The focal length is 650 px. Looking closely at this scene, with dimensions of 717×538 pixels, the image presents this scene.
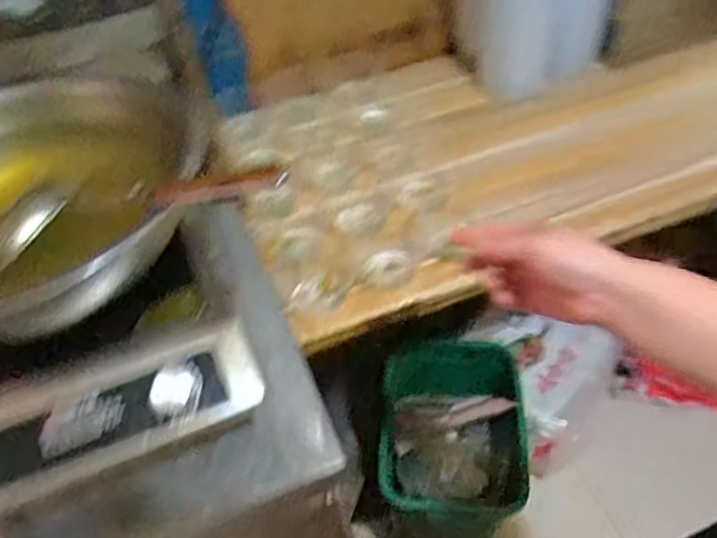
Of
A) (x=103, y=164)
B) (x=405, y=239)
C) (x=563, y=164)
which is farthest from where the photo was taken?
(x=563, y=164)

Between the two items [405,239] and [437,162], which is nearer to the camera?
[405,239]

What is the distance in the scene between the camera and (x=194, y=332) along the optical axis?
646mm

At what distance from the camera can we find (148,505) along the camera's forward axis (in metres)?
0.709

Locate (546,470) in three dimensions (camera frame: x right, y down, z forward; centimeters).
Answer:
(39.0, 41.8, 134.5)

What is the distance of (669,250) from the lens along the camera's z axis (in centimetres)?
143.6

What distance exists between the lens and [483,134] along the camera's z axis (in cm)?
122.1

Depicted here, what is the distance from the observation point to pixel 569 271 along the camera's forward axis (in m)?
0.492

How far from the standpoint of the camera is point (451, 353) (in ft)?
4.132

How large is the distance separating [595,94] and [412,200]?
45.3cm

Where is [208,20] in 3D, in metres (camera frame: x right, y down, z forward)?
(-0.252, -0.419, 1.092)

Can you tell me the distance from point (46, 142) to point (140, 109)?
11.3 cm

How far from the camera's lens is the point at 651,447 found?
1.347 meters

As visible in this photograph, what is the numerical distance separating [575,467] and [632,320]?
97.8 cm

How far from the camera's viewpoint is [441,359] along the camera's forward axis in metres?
1.257

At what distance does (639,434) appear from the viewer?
135.4cm

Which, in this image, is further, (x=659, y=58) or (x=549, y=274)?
(x=659, y=58)

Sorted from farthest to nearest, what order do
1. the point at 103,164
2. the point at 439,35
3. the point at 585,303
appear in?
the point at 439,35 → the point at 103,164 → the point at 585,303

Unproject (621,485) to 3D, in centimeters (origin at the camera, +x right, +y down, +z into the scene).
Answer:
(54.3, 44.7, 134.3)

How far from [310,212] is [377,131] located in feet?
0.746

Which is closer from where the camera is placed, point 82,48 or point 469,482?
point 82,48

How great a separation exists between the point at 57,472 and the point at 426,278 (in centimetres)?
52.5

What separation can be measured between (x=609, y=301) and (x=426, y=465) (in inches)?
29.97
